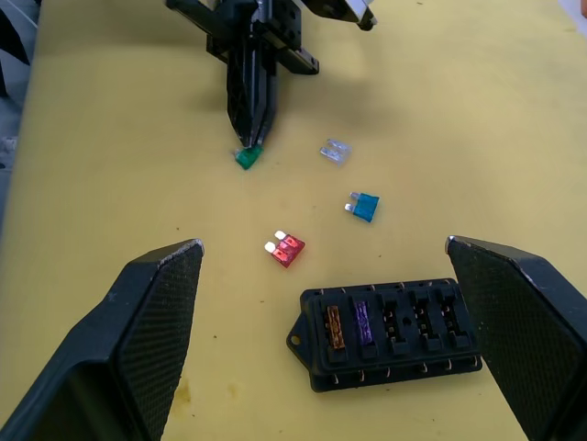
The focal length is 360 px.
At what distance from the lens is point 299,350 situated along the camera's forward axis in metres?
0.181

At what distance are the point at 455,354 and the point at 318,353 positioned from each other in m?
0.068

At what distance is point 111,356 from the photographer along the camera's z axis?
5.6 centimetres

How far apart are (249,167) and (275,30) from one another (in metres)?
0.091

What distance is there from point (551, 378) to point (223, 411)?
14.8 cm

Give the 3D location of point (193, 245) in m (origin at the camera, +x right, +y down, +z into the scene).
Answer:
(-0.028, 0.007, 0.098)

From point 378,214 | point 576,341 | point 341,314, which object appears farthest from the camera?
point 378,214

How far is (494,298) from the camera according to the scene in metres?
0.081

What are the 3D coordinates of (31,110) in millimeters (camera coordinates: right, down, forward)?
(-176, -73, 235)

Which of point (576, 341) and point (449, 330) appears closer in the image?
point (576, 341)

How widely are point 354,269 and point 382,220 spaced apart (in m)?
0.042

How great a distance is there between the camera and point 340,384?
0.174 metres

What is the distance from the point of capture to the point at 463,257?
3.84 inches

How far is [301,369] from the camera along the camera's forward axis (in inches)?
7.34

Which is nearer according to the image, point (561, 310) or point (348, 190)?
point (561, 310)

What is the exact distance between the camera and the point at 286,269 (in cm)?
21.0

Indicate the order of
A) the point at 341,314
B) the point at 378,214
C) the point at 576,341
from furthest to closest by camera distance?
the point at 378,214 > the point at 341,314 > the point at 576,341

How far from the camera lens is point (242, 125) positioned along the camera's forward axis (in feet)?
0.769

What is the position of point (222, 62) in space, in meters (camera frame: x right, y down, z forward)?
(-0.055, -0.122, 0.276)

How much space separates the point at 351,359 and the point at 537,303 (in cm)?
11.5

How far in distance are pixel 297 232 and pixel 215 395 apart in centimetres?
10.0

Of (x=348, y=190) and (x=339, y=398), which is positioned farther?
(x=348, y=190)

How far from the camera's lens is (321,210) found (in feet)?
0.764
